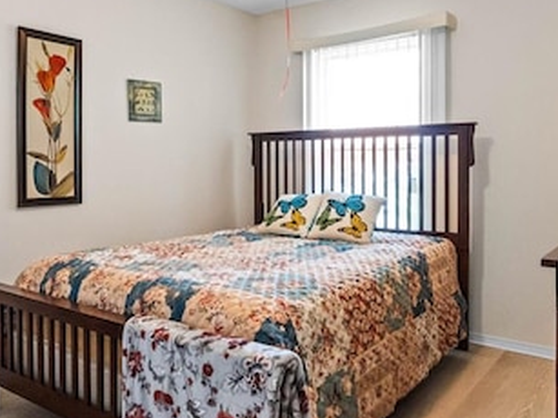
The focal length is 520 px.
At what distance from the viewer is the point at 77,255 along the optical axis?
8.04ft

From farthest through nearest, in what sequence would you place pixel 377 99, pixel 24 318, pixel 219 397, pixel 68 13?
pixel 377 99
pixel 68 13
pixel 24 318
pixel 219 397

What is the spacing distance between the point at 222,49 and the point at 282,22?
557mm

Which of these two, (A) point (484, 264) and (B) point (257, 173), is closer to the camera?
(A) point (484, 264)

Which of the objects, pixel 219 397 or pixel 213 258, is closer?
pixel 219 397

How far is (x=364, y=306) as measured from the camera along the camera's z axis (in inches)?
82.3

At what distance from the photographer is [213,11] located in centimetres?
398

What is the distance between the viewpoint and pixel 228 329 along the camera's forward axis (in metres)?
1.70

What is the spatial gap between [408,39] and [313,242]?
5.24 feet

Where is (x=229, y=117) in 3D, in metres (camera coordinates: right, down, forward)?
(-0.41, -0.76, 4.21)

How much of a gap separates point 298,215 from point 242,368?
1.92 metres

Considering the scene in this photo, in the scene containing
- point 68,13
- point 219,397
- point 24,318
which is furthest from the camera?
point 68,13

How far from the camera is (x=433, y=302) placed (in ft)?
8.98

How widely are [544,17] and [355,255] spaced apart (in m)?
1.86

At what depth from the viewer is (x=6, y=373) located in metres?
2.36

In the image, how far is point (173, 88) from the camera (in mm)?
3703

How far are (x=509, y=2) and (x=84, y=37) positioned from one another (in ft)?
8.60

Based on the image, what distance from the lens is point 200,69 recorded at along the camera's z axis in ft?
12.8

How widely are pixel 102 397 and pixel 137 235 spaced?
5.30ft

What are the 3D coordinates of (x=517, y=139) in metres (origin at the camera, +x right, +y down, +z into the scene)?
(1.44, -0.44, 3.17)

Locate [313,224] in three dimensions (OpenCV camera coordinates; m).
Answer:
(0.21, 0.08, 3.26)

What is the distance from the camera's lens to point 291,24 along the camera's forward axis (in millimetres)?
4118
